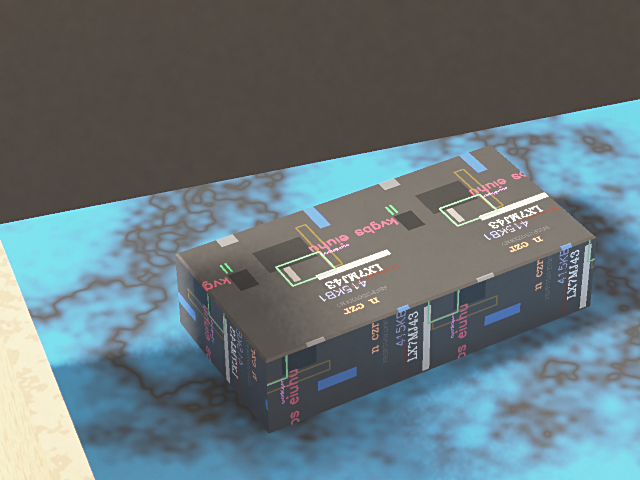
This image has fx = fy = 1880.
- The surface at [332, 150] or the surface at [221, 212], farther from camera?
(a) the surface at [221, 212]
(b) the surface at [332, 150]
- (b) the surface at [332, 150]
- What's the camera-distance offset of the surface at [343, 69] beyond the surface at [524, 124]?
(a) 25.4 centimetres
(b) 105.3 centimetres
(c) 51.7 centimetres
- (a) 25.4 centimetres
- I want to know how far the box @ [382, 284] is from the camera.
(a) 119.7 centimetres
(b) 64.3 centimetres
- (b) 64.3 centimetres
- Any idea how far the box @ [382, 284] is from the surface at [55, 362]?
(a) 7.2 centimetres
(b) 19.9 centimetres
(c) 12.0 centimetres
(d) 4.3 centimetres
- (c) 12.0 centimetres
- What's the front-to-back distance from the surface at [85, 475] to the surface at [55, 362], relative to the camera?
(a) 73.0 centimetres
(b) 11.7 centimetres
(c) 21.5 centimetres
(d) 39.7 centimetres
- (c) 21.5 centimetres
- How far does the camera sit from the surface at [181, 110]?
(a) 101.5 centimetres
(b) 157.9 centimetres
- (a) 101.5 centimetres
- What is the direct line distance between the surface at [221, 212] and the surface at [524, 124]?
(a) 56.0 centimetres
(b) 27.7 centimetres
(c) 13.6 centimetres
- (c) 13.6 centimetres
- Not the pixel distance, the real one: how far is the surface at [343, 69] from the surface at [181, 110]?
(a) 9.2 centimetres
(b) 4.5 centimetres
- (a) 9.2 centimetres
